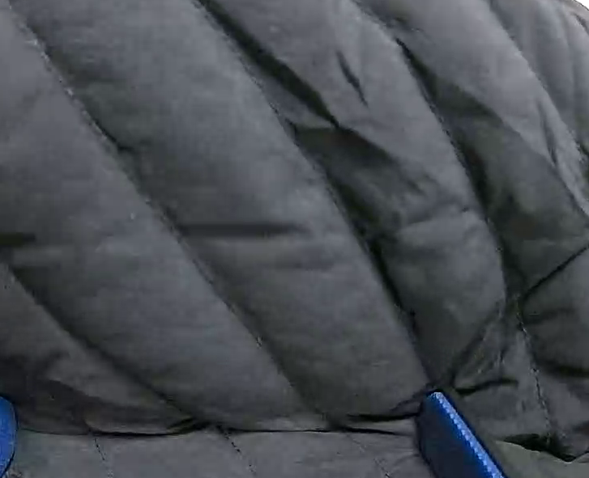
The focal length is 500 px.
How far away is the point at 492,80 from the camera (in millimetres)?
93

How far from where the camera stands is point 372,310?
9.7 cm

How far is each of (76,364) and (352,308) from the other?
0.054 metres

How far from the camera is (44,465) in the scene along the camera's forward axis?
0.087 metres

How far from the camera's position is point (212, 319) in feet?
0.290

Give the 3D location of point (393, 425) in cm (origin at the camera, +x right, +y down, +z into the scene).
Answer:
(2.4, 4.2, 10.7)

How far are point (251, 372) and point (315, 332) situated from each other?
1.5 centimetres

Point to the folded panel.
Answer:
(177,149)

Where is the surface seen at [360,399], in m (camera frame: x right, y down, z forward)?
(0.015, 0.034, 0.102)

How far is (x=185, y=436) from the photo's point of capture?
0.096 m

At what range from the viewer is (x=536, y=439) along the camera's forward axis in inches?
4.21

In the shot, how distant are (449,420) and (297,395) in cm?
3.4

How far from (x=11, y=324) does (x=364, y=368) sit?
7.0cm

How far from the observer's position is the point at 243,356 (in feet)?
0.301

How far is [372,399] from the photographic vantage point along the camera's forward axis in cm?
10.2
